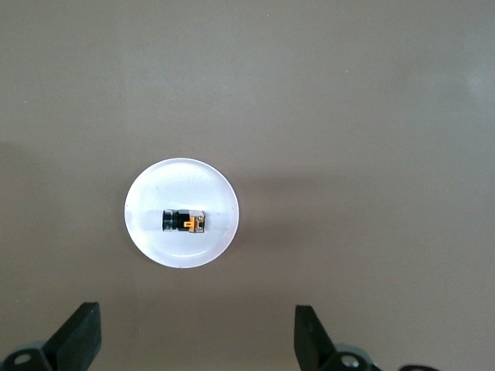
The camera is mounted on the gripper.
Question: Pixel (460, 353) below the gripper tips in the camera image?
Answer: yes

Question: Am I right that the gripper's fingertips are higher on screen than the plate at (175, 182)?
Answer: no

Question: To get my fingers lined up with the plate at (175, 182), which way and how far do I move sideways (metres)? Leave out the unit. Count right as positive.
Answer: -0.063

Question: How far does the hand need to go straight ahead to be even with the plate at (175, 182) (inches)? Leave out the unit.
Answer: 15.3

